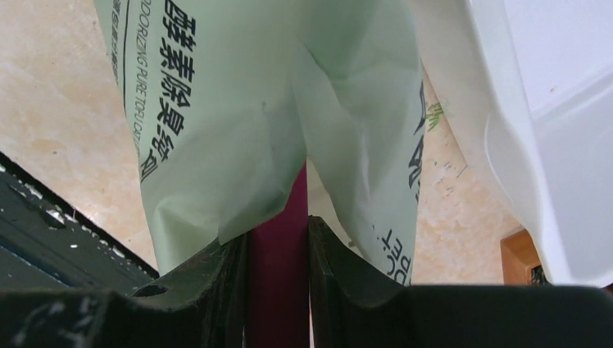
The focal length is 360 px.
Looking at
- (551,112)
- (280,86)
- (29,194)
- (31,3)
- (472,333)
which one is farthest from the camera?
(551,112)

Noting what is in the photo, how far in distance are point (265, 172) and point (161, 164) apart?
0.135 feet

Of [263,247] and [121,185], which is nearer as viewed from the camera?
[263,247]

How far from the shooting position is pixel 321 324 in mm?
89

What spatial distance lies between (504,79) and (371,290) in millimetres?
139

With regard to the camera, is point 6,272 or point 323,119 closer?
point 323,119

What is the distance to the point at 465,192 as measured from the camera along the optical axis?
1.355ft

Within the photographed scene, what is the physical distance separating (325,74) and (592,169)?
13.62 inches

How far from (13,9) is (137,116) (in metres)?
0.184

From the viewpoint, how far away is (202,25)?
4.32 inches

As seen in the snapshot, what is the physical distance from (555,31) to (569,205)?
158 mm

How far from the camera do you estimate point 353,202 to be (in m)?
0.119

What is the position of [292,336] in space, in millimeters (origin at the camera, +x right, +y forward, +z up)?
(-5, 113, -52)

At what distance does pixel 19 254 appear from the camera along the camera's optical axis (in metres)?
0.309

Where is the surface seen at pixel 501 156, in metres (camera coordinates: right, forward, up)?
(0.117, 0.218, 0.011)

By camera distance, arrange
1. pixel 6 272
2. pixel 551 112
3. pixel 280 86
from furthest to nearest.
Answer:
pixel 551 112, pixel 6 272, pixel 280 86

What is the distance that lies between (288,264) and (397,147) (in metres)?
0.054

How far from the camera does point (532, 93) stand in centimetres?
35.9

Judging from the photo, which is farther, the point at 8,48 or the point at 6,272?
the point at 6,272

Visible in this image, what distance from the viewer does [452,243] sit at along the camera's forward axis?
0.456m

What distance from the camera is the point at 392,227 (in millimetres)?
128

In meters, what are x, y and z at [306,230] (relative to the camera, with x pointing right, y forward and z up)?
(0.000, 0.123, -0.019)

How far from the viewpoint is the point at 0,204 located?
0.283 m
